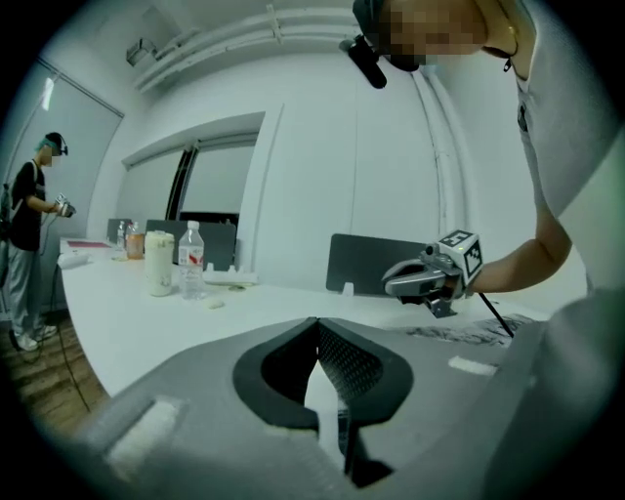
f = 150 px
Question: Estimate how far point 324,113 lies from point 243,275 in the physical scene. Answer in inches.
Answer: 40 in

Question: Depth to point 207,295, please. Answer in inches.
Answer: 16 in

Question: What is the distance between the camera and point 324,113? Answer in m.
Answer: 0.72 m

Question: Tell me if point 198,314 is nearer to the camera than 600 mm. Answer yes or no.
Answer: Yes

